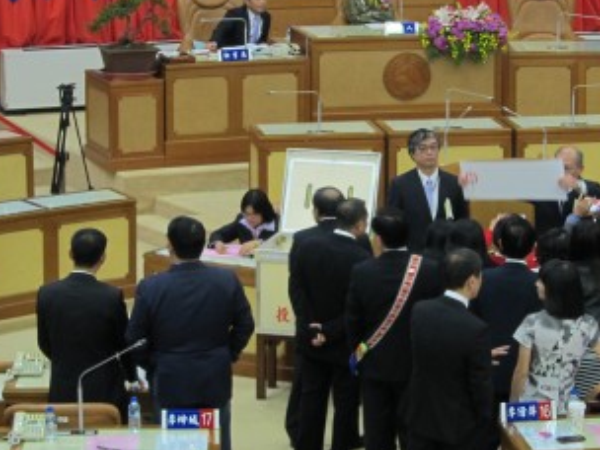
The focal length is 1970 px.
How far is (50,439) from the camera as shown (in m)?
8.36

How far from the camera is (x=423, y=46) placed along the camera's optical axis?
51.4ft

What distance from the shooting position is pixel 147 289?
878 cm

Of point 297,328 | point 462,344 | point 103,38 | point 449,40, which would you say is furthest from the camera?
point 103,38

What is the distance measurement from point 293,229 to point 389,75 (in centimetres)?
441

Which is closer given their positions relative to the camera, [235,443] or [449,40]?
[235,443]

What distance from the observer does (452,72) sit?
15767 millimetres

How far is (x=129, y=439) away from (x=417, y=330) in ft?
4.24

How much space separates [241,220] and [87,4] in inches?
280

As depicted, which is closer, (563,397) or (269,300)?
(563,397)

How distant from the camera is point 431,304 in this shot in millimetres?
8197

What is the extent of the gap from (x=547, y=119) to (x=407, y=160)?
1222 millimetres

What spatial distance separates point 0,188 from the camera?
13870 mm

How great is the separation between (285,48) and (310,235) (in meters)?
6.75

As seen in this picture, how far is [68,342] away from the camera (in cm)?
888

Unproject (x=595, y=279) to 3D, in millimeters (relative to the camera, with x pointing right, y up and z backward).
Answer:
(1360, -251, -9036)

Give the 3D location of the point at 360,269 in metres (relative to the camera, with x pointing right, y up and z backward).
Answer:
(0.28, -0.20, -9.01)

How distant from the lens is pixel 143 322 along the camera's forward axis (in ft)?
28.9

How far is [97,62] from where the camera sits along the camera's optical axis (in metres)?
18.2

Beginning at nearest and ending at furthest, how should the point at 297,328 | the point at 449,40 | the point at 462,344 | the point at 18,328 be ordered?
the point at 462,344, the point at 297,328, the point at 18,328, the point at 449,40

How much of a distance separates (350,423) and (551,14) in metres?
8.21

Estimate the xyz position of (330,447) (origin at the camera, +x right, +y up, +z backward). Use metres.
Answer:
(0.16, -1.16, -10.34)
